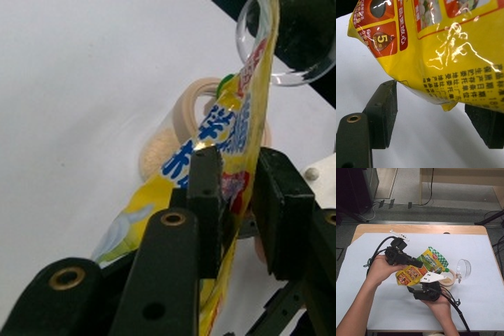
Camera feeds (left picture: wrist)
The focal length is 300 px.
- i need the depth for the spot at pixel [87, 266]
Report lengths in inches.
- Around 2.5 in.
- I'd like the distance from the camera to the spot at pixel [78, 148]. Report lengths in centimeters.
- Around 26.8 cm.
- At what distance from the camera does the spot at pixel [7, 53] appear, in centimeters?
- Around 27.8 cm.
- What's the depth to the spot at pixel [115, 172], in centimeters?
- Around 27.3 cm.
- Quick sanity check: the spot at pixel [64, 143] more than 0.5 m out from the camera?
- No.
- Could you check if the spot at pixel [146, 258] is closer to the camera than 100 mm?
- Yes.
